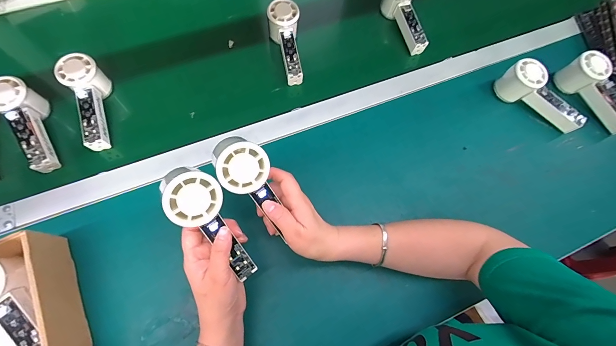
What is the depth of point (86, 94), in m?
0.442
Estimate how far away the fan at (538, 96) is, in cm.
51.8
